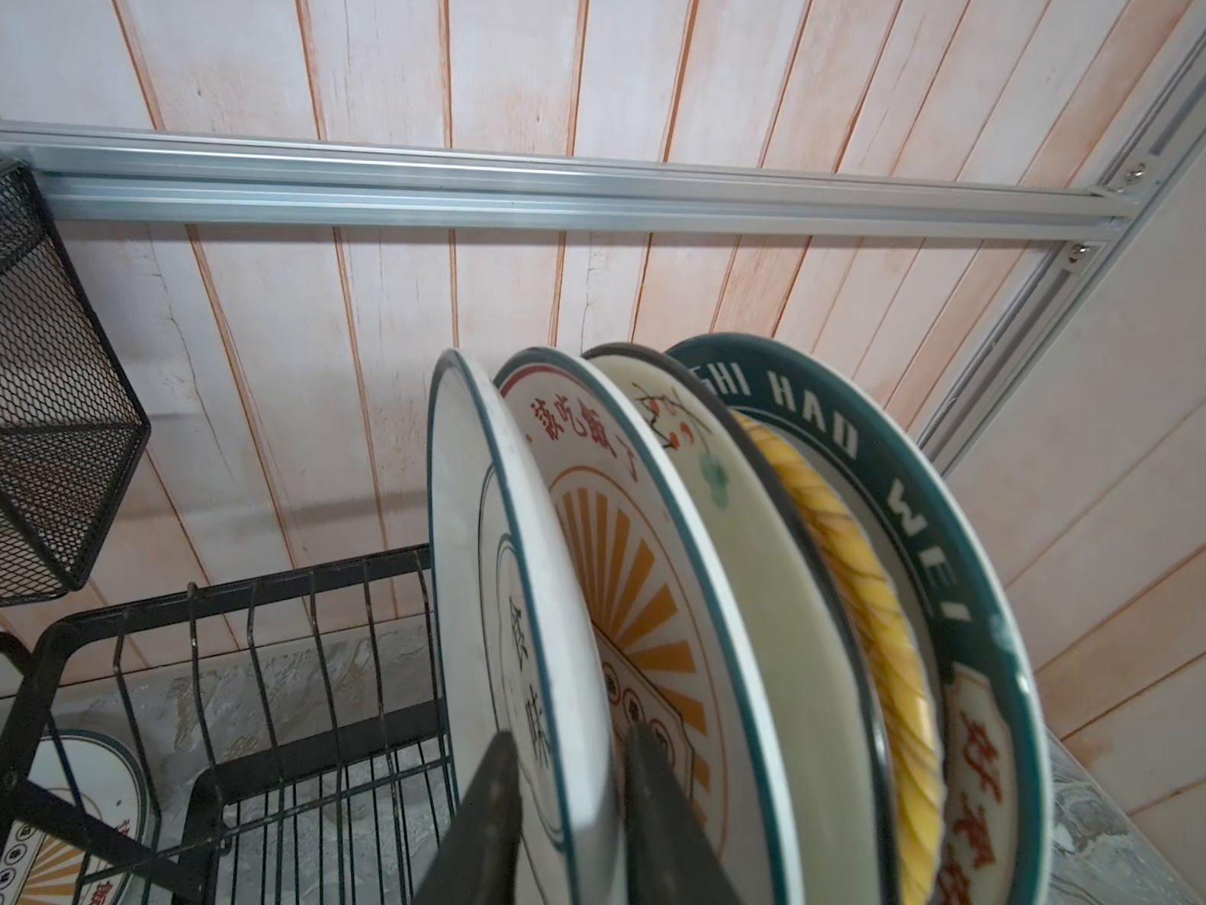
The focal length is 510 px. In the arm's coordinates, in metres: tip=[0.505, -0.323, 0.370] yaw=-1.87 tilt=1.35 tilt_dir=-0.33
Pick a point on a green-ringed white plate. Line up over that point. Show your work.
Green-ringed white plate: pixel (487, 543)
Spot straight below the gripper: (566, 758)
Offset right in the image ≈ -0.024 m
Offset up in the image ≈ 0.084 m
Image right, in the arm's axes = (cos(yaw), sin(yaw)) = (cos(-1.87), sin(-1.87)) = (-0.295, -0.956)
Image up, in the arm's axes = (-sin(yaw), cos(yaw)) = (0.956, -0.295)
Move = offset right · image right + offset up · image up = -0.024 · (-0.295, -0.956) + 0.084 · (0.956, -0.295) = (0.087, -0.002) m
Target = tip + move = (0.505, -0.323) + (0.087, -0.002) = (0.592, -0.325) m
Distance to move = √(0.087² + (-0.002)²) = 0.087 m
Lined up to begin with (within 0.02 m)? 0.087 ≥ 0.02, so no
